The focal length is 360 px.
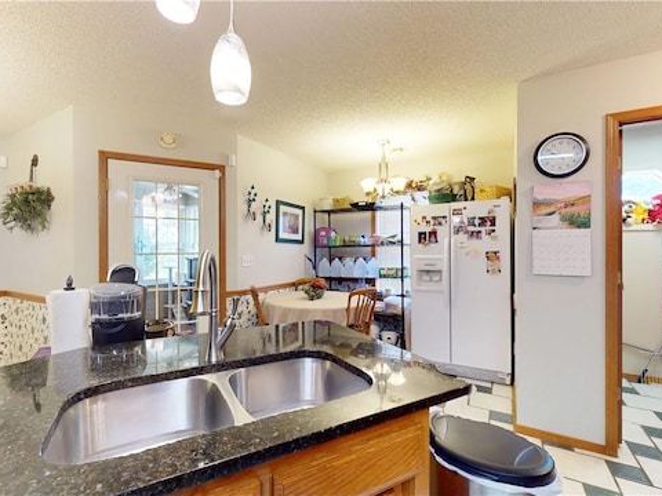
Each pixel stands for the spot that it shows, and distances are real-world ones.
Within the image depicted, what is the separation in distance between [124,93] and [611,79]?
9.92ft

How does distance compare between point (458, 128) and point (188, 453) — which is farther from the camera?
point (458, 128)

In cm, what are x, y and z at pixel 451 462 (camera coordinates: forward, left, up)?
(107, -36, -64)

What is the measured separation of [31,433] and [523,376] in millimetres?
2513

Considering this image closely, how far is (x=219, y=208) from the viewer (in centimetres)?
315

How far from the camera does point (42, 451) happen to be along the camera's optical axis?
2.13 ft

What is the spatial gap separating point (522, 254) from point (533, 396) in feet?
2.98

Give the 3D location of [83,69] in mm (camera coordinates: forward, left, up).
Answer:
(2046, 1465, 1054)

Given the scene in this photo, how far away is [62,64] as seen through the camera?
6.49ft

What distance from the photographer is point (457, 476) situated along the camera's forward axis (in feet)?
3.51

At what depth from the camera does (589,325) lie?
2.17 m

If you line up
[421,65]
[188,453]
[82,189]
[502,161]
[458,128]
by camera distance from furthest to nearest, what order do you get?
[502,161]
[458,128]
[82,189]
[421,65]
[188,453]

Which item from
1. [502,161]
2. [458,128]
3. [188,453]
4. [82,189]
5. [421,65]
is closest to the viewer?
[188,453]

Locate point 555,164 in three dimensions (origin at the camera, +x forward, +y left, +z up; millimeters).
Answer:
(2235, -1365, 509)

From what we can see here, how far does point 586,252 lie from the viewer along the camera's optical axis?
2.16 metres

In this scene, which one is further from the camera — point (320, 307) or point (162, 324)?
point (320, 307)

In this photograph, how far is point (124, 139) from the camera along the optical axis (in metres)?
2.71

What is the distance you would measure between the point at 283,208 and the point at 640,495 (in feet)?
11.1

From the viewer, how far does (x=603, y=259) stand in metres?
2.13

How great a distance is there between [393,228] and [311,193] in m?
1.12

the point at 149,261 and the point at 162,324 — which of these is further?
the point at 149,261

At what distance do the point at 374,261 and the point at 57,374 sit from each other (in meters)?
3.52

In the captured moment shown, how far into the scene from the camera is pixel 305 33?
1779 millimetres
